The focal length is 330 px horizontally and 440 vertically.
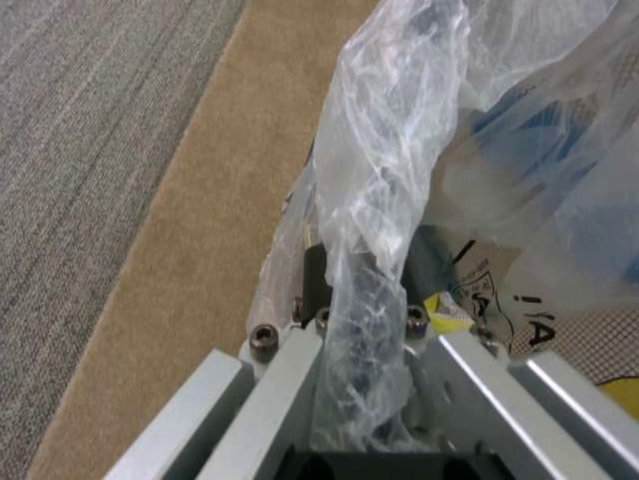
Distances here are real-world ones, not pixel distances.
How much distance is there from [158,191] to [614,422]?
54.8 centimetres

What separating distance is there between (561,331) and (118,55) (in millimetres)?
705

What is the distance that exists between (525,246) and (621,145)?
65 mm

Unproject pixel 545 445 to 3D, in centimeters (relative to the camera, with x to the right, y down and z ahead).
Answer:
(4.3, 2.9, 6.1)

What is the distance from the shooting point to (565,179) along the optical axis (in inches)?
7.20

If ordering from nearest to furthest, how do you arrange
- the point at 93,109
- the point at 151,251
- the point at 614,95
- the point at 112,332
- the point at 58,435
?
the point at 614,95 → the point at 58,435 → the point at 112,332 → the point at 151,251 → the point at 93,109

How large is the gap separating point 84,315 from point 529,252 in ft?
1.62

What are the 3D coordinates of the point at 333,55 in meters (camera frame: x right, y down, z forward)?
(0.032, -0.328, 0.754)

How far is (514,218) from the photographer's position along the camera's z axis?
20.7 cm

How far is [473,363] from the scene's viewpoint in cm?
8.1

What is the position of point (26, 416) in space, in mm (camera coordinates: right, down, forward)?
(-333, 147, 364)

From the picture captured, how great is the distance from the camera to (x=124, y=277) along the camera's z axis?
1.461 feet

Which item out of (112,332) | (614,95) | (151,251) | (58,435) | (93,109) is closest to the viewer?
(614,95)

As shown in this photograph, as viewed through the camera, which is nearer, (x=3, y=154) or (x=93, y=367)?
(x=93, y=367)

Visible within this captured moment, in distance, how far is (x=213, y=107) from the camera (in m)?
0.60

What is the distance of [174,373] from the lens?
0.42 metres

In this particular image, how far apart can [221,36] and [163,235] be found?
1.208 ft

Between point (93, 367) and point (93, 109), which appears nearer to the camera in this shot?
point (93, 367)

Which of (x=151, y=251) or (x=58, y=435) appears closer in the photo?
(x=58, y=435)

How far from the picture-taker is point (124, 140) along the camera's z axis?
1.715ft

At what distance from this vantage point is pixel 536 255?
211 millimetres

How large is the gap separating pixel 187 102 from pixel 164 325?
314mm

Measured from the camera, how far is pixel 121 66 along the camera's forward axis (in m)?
0.57
